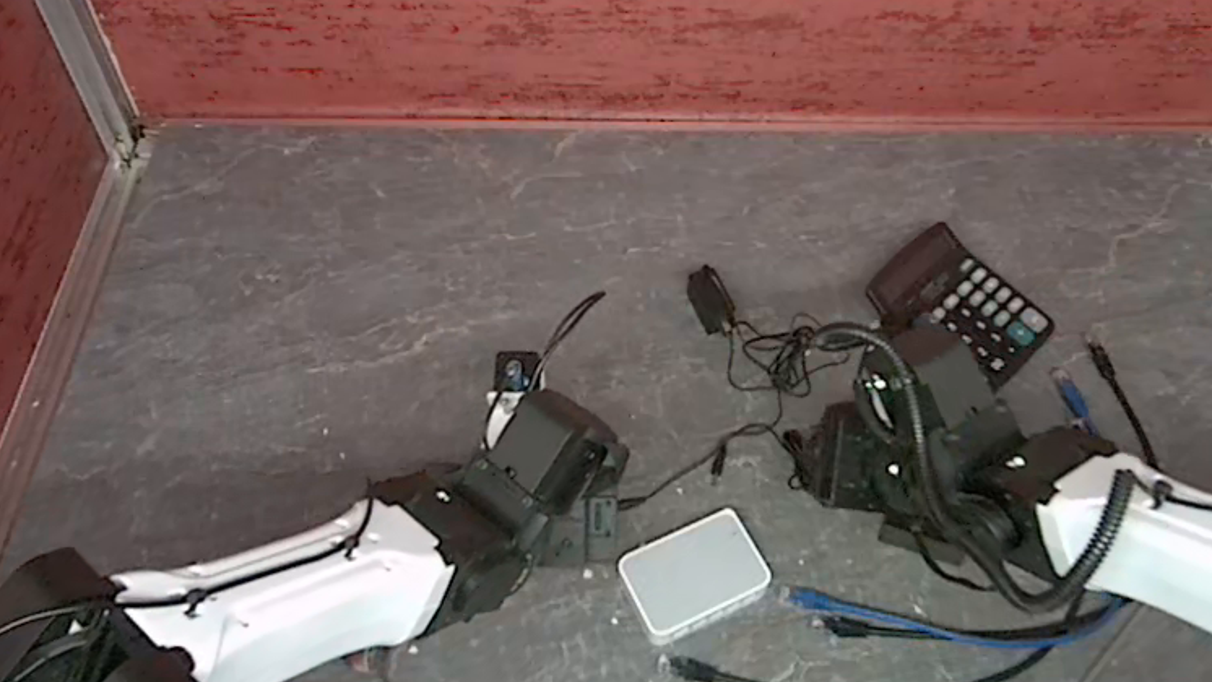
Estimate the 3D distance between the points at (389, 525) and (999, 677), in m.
0.51
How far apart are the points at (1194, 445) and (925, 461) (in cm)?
43.8
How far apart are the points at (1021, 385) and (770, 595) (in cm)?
30.8
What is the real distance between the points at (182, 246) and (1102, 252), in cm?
89.5
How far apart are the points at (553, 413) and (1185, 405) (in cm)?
63.2
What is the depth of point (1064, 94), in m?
1.25
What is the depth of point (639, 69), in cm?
121.7
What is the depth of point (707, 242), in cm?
115.2
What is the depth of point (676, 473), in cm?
98.3
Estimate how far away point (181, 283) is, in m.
1.11
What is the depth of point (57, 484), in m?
0.98
